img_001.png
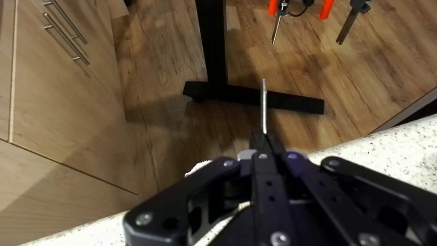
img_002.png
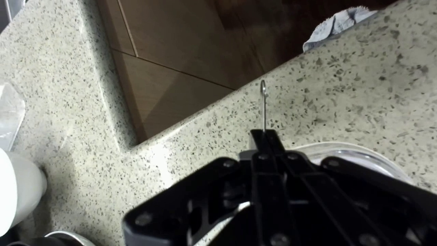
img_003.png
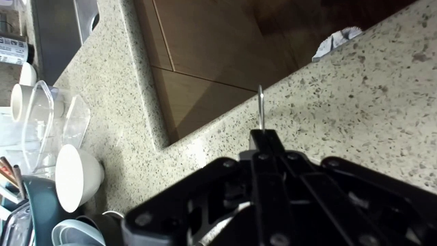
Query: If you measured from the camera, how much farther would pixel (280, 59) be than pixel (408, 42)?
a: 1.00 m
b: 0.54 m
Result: a: 1.00 m
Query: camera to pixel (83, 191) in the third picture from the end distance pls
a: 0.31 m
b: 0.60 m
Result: b: 0.60 m
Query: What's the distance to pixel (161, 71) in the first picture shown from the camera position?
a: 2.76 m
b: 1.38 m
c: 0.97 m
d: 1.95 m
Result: b: 1.38 m
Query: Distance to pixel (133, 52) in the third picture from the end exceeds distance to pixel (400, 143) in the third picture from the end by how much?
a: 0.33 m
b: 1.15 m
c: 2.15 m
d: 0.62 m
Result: b: 1.15 m
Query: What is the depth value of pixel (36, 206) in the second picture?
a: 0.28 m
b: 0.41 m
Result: b: 0.41 m
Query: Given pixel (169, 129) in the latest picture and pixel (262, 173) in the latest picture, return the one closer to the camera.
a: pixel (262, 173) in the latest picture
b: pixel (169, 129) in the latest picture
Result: a: pixel (262, 173) in the latest picture
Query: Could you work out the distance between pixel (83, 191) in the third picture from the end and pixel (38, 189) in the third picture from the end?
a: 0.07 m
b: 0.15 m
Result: b: 0.15 m
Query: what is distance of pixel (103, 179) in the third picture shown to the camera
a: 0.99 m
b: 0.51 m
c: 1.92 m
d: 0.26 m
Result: b: 0.51 m
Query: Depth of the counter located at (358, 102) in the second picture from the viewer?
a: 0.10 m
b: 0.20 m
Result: b: 0.20 m
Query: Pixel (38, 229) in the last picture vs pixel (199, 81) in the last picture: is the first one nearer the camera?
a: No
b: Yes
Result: b: Yes
